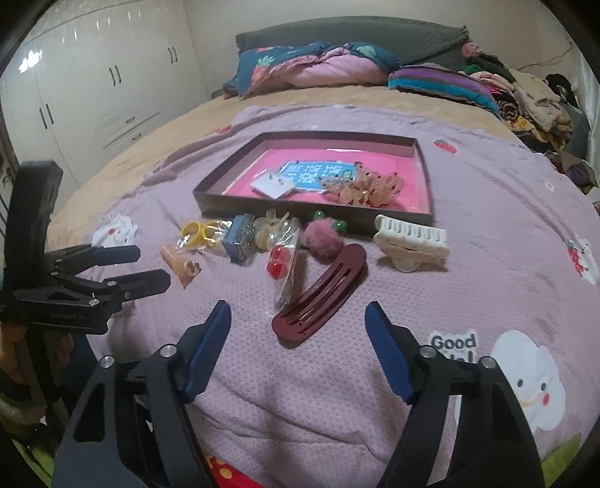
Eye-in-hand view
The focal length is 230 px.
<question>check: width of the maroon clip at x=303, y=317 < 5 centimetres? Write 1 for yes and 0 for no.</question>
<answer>1</answer>
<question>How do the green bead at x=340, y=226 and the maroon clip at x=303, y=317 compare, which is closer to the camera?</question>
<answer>the maroon clip</answer>
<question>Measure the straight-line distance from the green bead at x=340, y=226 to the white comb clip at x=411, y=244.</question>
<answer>approximately 6.9 centimetres</answer>
